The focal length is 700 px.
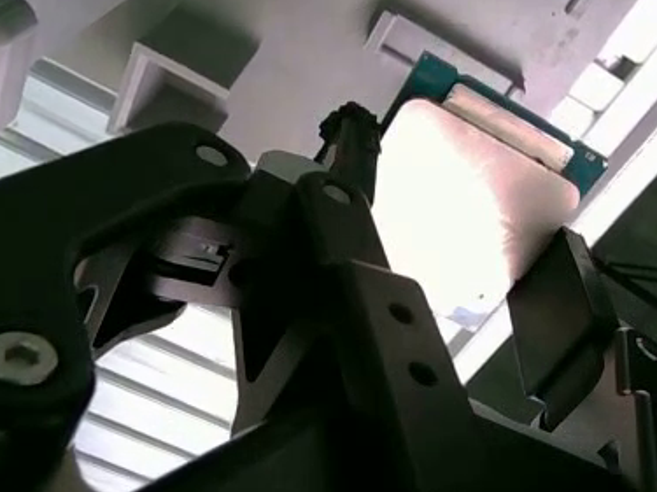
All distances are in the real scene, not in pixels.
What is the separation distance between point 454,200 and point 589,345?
4.1cm

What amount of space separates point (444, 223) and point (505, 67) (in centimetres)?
12.6

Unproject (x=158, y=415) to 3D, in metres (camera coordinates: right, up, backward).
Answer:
(-0.096, -0.097, -0.409)

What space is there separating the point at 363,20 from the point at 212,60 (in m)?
0.055

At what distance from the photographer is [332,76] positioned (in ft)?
0.870

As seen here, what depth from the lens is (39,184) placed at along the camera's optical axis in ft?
0.297

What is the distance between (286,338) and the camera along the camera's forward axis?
0.101m

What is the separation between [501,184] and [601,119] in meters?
0.146

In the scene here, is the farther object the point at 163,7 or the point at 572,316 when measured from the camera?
the point at 163,7

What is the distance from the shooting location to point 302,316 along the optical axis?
0.099 meters

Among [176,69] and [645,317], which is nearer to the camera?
[176,69]

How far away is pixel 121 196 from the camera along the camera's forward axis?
0.095 m

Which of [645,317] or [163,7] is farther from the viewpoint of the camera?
[645,317]

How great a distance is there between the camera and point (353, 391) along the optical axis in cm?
8.1

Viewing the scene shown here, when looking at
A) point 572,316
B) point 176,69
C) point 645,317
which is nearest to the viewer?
point 572,316

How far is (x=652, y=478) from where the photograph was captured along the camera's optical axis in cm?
8.1

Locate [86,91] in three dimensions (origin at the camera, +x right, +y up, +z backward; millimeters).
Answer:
(-98, 63, -296)

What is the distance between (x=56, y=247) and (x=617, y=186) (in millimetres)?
246

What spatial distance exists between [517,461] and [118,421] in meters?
0.371

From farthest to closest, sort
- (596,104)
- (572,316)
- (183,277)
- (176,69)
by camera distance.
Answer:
(596,104) > (176,69) > (572,316) > (183,277)

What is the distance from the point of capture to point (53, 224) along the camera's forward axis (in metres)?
0.085

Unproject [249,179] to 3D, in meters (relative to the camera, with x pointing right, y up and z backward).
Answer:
(-0.012, 0.011, -0.114)

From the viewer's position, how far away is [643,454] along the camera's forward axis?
0.085m
